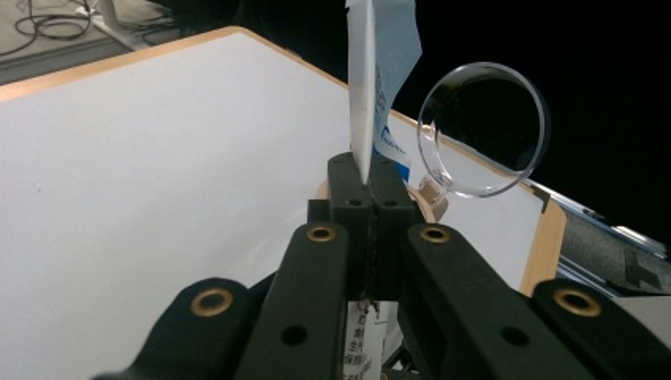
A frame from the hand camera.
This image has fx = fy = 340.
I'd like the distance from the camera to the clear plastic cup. 21 cm, roughly.
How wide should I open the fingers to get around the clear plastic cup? Probably around 8 cm.
